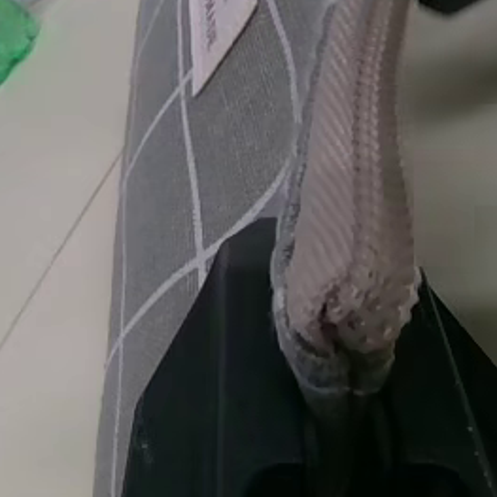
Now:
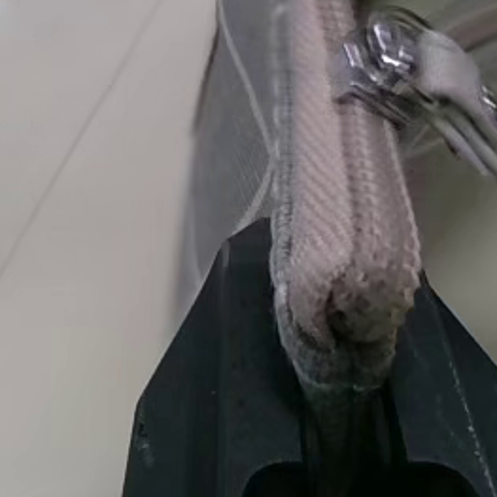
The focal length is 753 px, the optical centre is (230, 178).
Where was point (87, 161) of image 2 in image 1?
out of view
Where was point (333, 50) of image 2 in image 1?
moved
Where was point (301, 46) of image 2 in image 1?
moved
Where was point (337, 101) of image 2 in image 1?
moved
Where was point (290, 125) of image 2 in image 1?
moved
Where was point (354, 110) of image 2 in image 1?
moved
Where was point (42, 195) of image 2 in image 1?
hidden
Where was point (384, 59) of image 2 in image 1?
moved
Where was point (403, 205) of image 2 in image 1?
on the gripper
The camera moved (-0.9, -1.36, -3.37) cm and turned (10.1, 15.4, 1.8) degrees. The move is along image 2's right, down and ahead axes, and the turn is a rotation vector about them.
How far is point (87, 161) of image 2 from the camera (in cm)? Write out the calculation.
Match in image 1: out of view, so can't triangulate
Estimated depth ≈ 32.0 cm
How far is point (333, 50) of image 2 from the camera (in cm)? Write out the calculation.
Match in image 1: it moved, so can't triangulate
Estimated depth ≈ 7.9 cm
